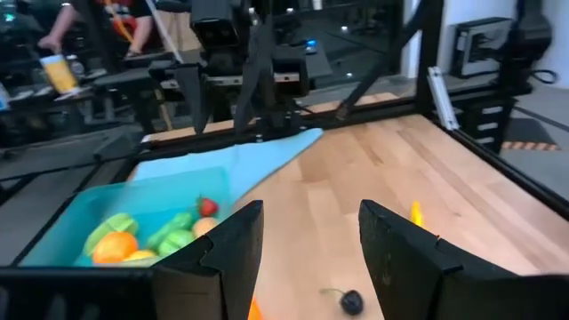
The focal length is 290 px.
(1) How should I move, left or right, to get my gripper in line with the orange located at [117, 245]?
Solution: left
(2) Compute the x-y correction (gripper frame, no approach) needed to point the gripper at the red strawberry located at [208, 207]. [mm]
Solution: 137 mm left, then 169 mm down
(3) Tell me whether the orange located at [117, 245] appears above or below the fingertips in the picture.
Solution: below
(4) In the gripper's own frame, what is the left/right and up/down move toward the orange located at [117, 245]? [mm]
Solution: 242 mm left, then 184 mm down
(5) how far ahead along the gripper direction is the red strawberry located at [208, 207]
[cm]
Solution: 31.2 cm
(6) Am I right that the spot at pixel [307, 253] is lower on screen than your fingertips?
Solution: yes
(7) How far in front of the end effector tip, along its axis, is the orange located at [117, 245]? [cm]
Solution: 23.0 cm
